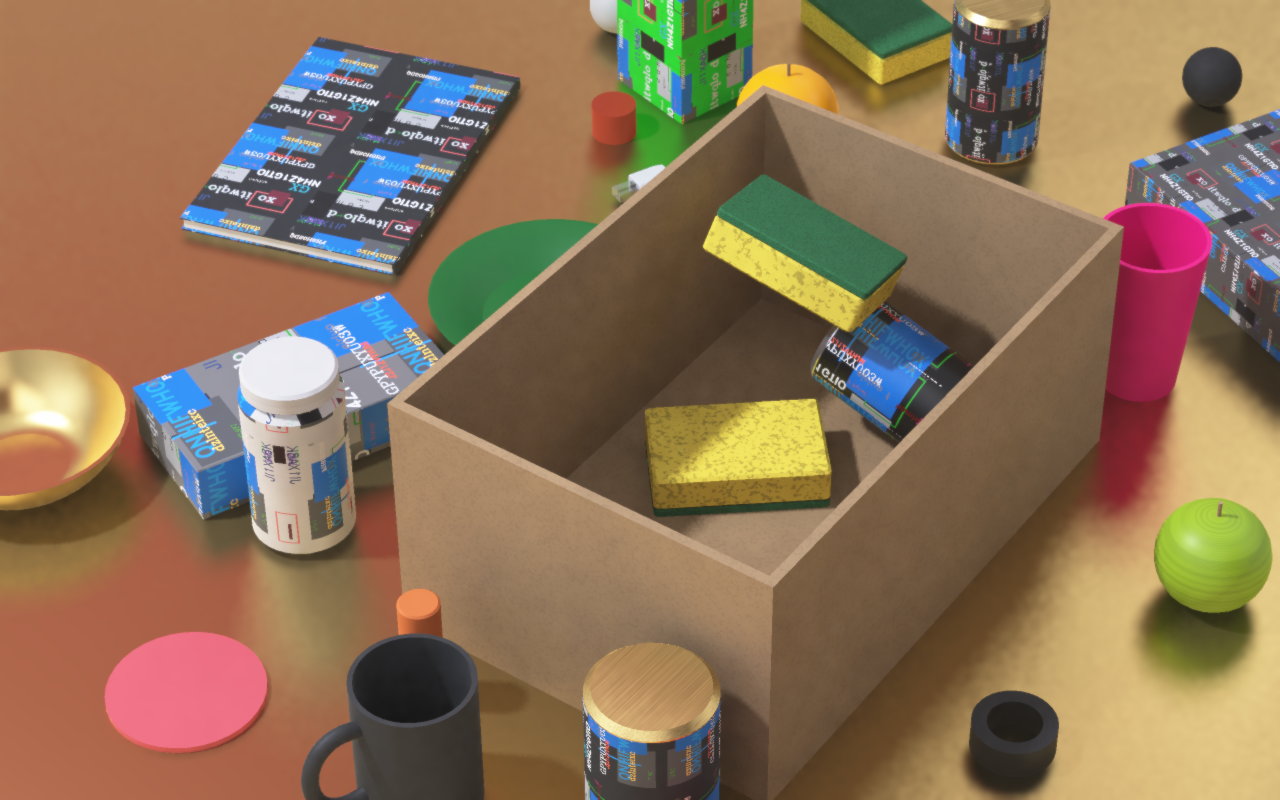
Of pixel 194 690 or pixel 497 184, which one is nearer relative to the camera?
pixel 194 690

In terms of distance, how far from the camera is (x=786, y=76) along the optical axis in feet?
7.225

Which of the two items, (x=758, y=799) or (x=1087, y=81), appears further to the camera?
(x=1087, y=81)

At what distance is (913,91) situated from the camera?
230.3 centimetres

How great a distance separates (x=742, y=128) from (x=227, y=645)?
1.511 ft

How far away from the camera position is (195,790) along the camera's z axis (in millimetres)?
1788

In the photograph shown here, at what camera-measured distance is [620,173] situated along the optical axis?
223.0 centimetres

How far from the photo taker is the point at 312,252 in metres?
2.158

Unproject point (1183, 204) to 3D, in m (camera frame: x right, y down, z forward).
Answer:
(0.362, -0.130, 2.112)

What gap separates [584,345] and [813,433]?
155 millimetres

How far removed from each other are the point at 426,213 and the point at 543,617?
1.514ft

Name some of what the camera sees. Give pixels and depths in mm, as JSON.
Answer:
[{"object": "can", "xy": [996, 79], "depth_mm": 2181}, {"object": "book", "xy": [352, 156], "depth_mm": 2230}]

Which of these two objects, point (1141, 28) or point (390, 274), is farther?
point (1141, 28)

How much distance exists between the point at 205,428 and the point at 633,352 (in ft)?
0.889

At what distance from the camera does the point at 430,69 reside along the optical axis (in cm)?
231.1

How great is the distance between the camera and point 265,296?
6.978 feet

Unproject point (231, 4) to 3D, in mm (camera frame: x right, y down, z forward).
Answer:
(-309, -299, 2397)

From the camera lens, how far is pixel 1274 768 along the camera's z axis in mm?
1794
